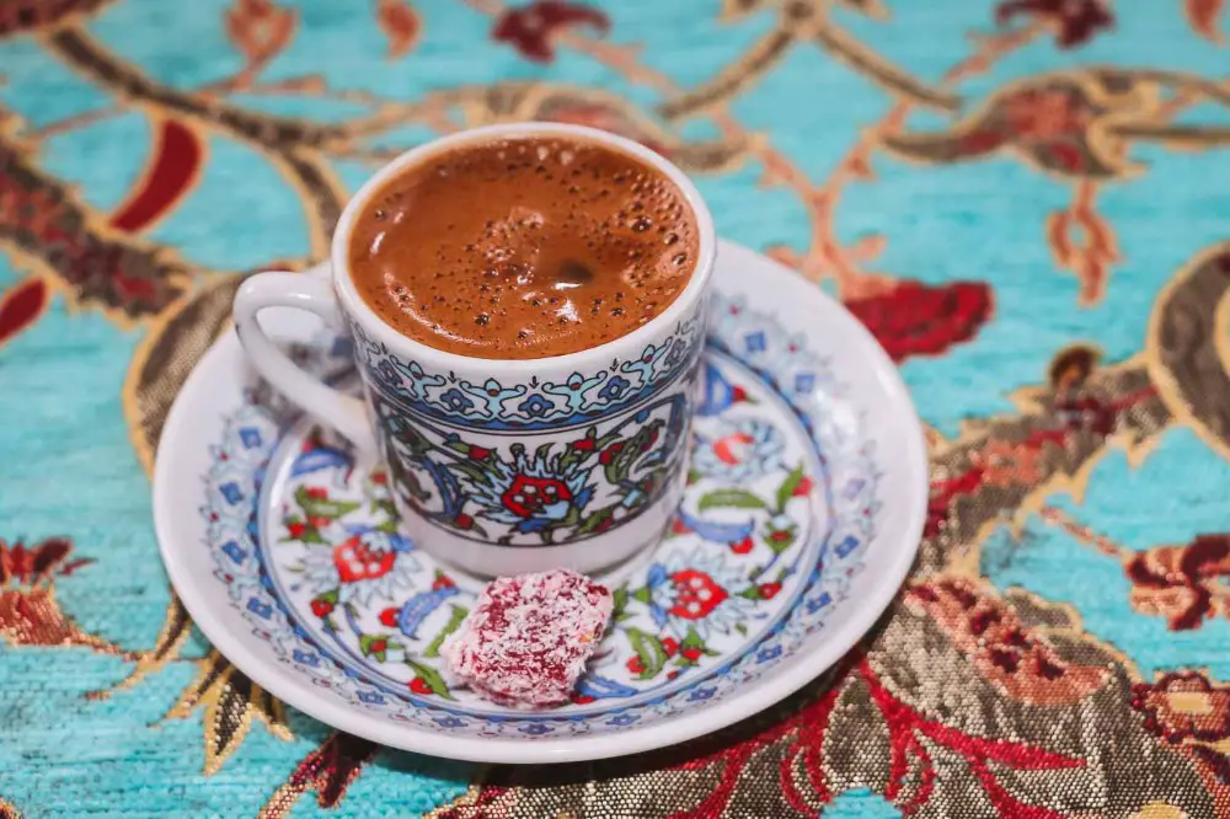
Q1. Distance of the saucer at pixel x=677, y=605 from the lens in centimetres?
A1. 28.4 cm

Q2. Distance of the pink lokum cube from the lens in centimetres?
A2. 26.4 cm

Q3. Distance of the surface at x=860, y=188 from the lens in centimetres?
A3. 36.8 cm

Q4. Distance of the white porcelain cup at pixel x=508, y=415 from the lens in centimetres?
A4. 25.6 cm

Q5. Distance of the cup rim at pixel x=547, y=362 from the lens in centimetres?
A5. 24.9 cm

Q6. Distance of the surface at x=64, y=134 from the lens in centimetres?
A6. 38.0 cm

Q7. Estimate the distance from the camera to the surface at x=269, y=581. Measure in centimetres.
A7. 28.2 cm

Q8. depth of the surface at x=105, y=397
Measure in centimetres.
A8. 32.3 cm

